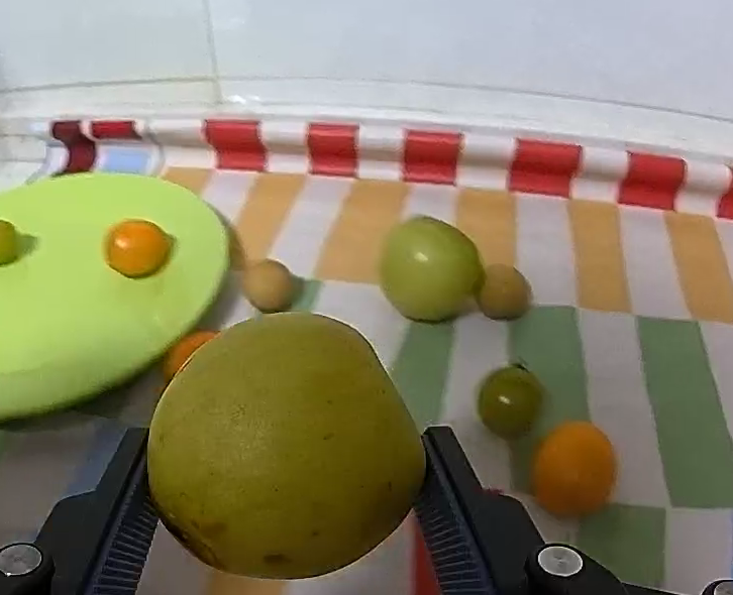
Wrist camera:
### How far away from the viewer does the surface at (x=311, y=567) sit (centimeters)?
Roughly 9.8 centimeters.

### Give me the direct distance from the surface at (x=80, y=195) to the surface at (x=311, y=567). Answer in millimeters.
Roughly 352 millimeters in a straight line.

